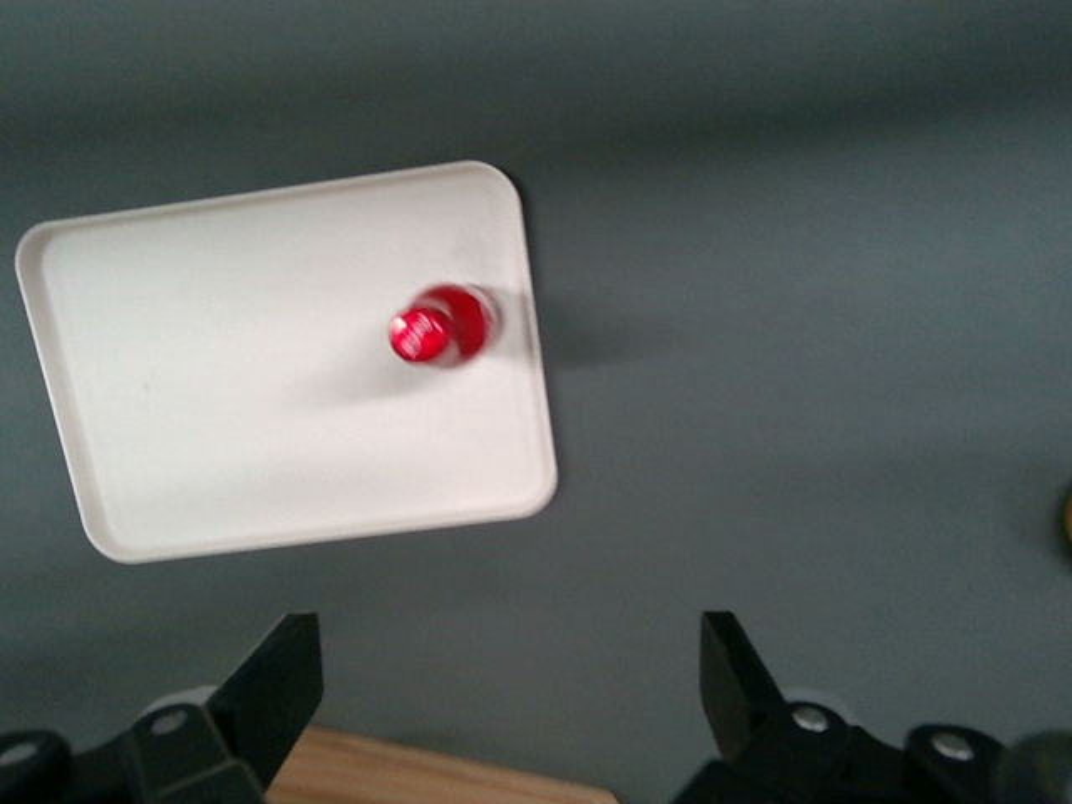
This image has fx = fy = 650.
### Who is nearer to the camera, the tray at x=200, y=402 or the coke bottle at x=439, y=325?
the coke bottle

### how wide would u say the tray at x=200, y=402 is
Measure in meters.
about 0.268 meters

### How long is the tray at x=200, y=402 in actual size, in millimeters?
about 380 millimeters

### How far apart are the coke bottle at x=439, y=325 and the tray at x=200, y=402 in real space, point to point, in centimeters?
about 28.6 centimeters

